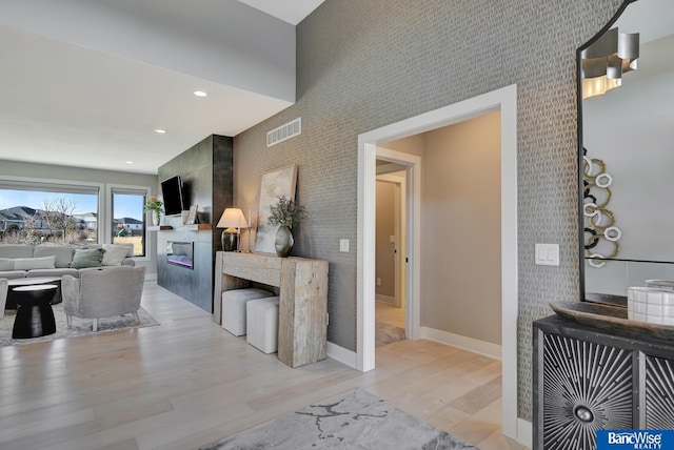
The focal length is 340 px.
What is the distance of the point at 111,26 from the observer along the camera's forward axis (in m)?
2.86

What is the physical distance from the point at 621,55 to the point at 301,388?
2.86 metres

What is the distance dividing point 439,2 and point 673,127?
1.73 meters

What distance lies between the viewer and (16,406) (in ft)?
7.86

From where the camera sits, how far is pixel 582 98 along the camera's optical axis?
176cm

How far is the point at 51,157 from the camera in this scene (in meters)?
6.66

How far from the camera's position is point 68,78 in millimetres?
3246

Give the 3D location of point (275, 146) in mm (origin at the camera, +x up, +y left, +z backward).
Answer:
(1010, 793, -4426)

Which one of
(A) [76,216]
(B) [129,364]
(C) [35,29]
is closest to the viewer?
(C) [35,29]

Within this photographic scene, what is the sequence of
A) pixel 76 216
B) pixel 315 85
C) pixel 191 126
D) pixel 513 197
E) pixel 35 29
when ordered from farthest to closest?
pixel 76 216 → pixel 191 126 → pixel 315 85 → pixel 35 29 → pixel 513 197

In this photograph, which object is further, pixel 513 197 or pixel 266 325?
pixel 266 325

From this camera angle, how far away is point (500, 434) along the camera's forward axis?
206 centimetres

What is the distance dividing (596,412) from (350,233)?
2154mm

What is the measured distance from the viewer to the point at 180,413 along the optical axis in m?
2.31

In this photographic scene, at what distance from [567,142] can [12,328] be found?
6118 millimetres

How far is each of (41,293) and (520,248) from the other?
16.3 ft

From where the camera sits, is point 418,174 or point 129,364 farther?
point 418,174

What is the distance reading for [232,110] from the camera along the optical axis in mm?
4203

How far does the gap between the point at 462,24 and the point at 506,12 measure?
0.99 feet

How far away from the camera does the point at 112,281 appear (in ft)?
13.5

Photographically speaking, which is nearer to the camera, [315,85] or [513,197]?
[513,197]

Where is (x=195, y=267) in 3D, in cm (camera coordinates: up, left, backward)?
(-71, 235, -570)

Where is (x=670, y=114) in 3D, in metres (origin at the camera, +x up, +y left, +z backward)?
(0.49, -1.47, -1.52)
